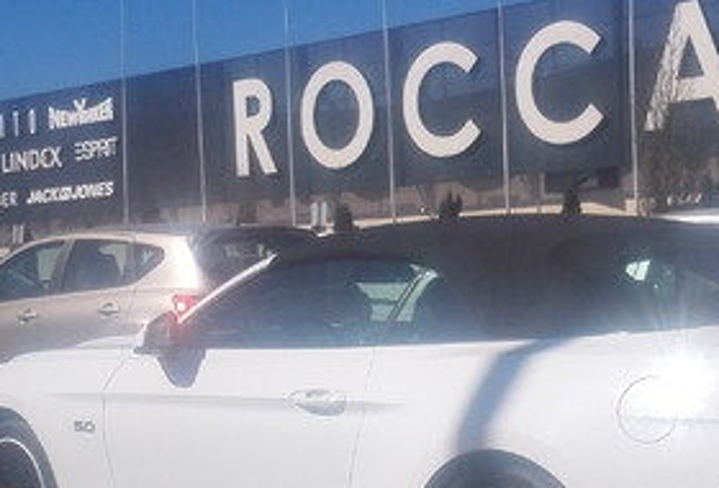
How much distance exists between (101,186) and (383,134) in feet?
41.9

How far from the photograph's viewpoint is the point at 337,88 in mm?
47711

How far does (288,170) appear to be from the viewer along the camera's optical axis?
4934cm

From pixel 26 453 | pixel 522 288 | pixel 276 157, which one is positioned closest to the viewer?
pixel 522 288

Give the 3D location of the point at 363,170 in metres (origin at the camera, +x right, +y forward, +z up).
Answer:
(0.11, 47.11, 1.96)

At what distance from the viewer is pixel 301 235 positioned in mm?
13003

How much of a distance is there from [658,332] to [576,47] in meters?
36.8

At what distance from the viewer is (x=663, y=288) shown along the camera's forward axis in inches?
243

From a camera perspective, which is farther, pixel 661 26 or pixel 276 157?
pixel 276 157

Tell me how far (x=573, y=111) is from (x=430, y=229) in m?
35.9

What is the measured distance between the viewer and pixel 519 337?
577cm

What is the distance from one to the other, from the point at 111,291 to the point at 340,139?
35087mm

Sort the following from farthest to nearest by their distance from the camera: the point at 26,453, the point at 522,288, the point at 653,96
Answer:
the point at 653,96
the point at 26,453
the point at 522,288

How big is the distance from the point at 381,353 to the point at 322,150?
138ft

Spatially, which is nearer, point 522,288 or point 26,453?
point 522,288

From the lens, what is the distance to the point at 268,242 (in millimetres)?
12952

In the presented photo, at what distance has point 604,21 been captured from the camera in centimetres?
4150

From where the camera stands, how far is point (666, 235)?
21.1 ft

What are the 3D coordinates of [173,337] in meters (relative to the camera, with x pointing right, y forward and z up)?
(-0.73, 6.92, -0.37)

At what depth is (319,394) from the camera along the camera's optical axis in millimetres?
6220

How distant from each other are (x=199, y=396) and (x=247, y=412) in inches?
13.3

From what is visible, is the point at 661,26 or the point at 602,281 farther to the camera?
the point at 661,26

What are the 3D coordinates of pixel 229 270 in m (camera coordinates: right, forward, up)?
(-0.92, 12.57, -0.19)
